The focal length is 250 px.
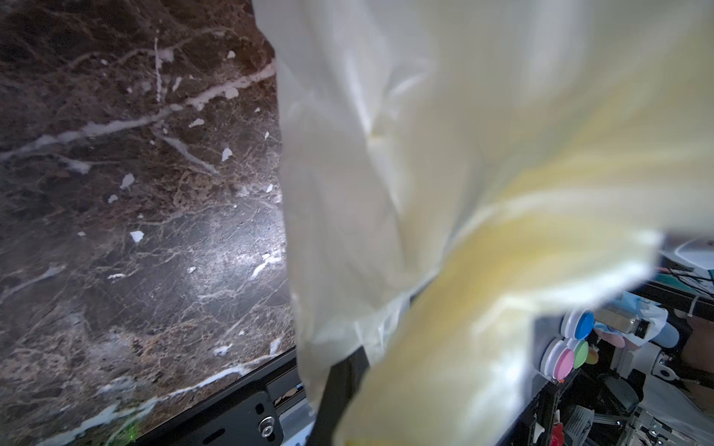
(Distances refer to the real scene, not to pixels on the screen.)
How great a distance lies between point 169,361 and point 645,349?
147.0 cm

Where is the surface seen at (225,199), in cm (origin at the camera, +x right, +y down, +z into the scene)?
(-8.5, -1.1, 17.0)

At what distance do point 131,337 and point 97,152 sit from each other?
107 mm

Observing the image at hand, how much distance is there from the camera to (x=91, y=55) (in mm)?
125

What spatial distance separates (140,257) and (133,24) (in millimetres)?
120

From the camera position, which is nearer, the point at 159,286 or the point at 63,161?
the point at 63,161

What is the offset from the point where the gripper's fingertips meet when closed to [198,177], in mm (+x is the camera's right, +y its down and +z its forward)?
(-97, -74, 64)

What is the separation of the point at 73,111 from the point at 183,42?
6.4 centimetres

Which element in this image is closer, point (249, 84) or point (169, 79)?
point (169, 79)

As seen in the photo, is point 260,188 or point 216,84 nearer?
point 216,84

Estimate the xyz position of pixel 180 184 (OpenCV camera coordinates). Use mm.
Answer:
(-106, -18, 155)

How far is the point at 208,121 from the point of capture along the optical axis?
15.6cm

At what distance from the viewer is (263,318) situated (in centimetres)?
20.2

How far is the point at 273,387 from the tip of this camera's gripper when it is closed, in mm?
166

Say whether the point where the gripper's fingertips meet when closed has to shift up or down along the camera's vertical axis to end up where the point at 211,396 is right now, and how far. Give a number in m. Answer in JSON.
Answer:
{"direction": "down", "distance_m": 0.081}

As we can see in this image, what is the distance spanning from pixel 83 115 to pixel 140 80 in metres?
0.032

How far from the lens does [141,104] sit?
5.45 inches

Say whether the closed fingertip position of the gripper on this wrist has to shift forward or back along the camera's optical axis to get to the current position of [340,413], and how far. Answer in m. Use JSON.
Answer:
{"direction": "back", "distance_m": 0.031}

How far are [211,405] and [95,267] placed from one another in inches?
5.04

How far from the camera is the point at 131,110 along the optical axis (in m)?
0.137

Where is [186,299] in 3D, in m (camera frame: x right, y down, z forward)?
(-0.112, 0.053, 0.171)

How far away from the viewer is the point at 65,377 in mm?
147

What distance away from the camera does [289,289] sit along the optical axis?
8.19 inches

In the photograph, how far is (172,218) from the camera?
6.18 inches

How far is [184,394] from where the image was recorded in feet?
0.603
